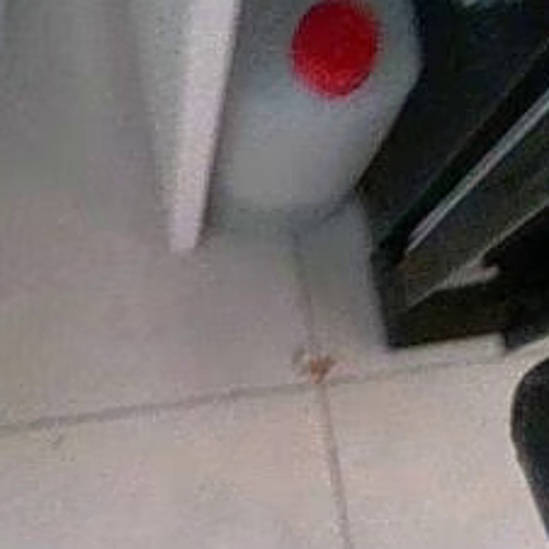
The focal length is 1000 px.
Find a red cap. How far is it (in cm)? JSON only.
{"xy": [331, 47], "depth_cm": 47.1}
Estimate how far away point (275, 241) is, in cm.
69.1
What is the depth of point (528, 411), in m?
0.10
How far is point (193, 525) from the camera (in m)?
0.66
